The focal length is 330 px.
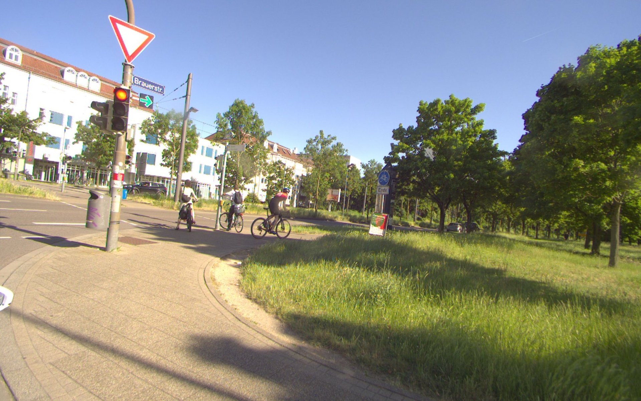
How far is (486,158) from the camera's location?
25239 millimetres

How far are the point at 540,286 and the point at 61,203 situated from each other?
19.5 metres

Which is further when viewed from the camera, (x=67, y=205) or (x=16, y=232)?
(x=67, y=205)

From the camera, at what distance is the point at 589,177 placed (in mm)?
15004

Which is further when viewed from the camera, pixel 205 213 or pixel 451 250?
pixel 205 213

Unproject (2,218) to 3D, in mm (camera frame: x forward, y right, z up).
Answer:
(9180, -8910, -250)

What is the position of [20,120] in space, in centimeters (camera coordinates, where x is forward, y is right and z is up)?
(3819, -3490, 992)

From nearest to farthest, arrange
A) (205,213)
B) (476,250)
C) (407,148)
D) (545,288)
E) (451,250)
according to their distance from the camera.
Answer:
(545,288) < (451,250) < (476,250) < (205,213) < (407,148)

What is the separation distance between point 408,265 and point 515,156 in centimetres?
2096

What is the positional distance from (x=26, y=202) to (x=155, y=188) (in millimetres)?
21183

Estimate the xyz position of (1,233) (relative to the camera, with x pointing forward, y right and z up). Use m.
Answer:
(7.26, -7.07, -0.50)

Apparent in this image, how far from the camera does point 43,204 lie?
47.2 feet

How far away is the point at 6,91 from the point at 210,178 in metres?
30.4

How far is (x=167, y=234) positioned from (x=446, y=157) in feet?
67.6

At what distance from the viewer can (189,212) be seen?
11.2 metres

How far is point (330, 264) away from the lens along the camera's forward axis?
6.98m

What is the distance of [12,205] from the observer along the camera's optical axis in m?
12.4

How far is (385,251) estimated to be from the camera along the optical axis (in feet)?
30.0

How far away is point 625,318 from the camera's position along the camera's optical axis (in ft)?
14.5

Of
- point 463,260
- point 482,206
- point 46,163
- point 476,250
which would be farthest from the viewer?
point 46,163

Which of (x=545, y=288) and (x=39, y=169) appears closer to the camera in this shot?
(x=545, y=288)

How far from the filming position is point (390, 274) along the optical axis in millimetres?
6408

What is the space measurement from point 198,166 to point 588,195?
192ft
